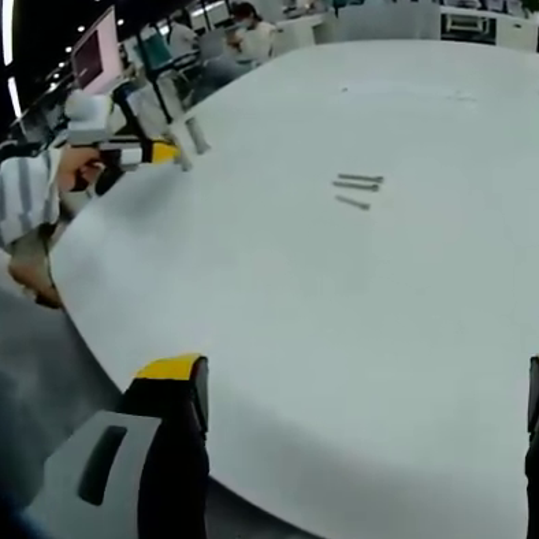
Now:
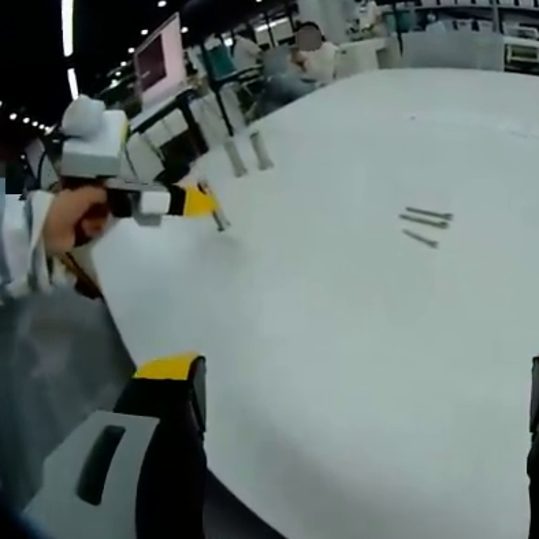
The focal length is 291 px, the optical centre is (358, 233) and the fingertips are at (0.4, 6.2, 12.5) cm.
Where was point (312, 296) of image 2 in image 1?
[254, 269]
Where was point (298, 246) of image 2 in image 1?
[238, 223]
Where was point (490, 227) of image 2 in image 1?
[423, 188]
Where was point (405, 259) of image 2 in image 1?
[339, 225]
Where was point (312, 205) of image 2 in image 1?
[249, 182]
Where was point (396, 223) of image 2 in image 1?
[329, 190]
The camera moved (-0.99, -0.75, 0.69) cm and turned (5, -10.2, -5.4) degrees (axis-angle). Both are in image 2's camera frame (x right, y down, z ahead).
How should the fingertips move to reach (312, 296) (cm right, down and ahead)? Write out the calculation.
Same point in image 1: (254, 269)
Lens distortion: small
Corrected for the turn = (254, 269) rotated by (-5, 10.2, 5.4) degrees = (305, 286)
Shift in y = 286 - 296 = -10 px
Pixels from centre = 286 - 233 = 53 px
Depth = (focal length * move down - pixels from centre * move ahead) / shift = (291 * (-0.75) - 53 * 0.69) / (-10) = (-218.25 - 36.57) / (-10) = -254.82 / (-10) = 25.5 cm
Right of the camera ~ -4.1 cm
Down from the camera ~ 5.7 cm
Offset = (right, down, depth) - fingertips = (-4.1, 5.7, 25.5) - (0.4, 6.2, 12.5) = (-4.5, -0.5, 13.0) cm
Between the fingers? no
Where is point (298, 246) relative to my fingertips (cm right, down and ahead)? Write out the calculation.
Same point in image 1: (238, 223)
Lens distortion: small
Corrected for the turn = (238, 223) rotated by (-5, 10.2, 5.4) degrees = (295, 240)
Shift in y = 240 - 246 = -6 px, too small to triangulate
Estimated depth ~ 30.3 cm
Right of the camera ~ -6.3 cm
Down from the camera ~ 1.5 cm
Offset = (right, down, depth) - fingertips = (-6.3, 1.5, 30.3) - (0.4, 6.2, 12.5) = (-6.7, -4.7, 17.8) cm
Between the fingers? no
